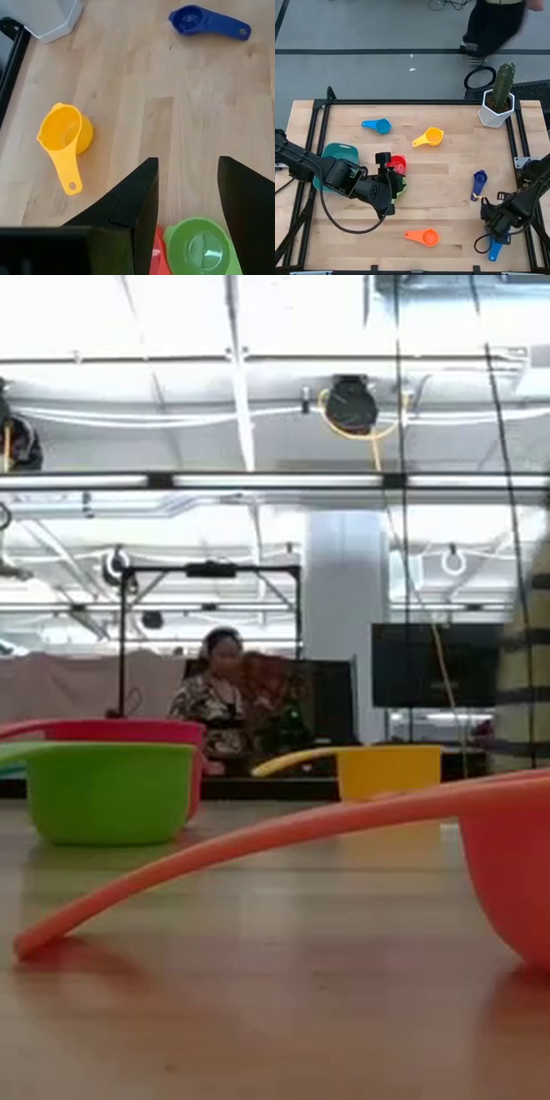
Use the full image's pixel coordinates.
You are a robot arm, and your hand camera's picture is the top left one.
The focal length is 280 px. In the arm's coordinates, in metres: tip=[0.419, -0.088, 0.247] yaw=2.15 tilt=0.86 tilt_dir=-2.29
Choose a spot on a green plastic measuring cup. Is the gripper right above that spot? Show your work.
Green plastic measuring cup: at (201, 245)
Spot straight below the gripper: (239, 233)
Gap right in the picture ≈ -0.043 m
Gap up in the picture ≈ -0.014 m
Picture right, in the arm's axes = (cos(yaw), sin(yaw)) = (cos(2.15), sin(2.15)) = (-0.547, 0.837)
Picture up, in the arm's axes = (-sin(yaw), cos(yaw)) = (-0.837, -0.547)
Move = gap right × picture right + gap up × picture up = -0.043 × (-0.547, 0.837) + (-0.014) × (-0.837, -0.547) = (0.035, -0.028) m
New position = tip + move = (0.419, -0.088) + (0.035, -0.028) = (0.454, -0.116) m
Distance to move = √(0.035² + (-0.028)²) = 0.045 m
Lined up (within 0.02 m)? 0.045 ≥ 0.02, so no
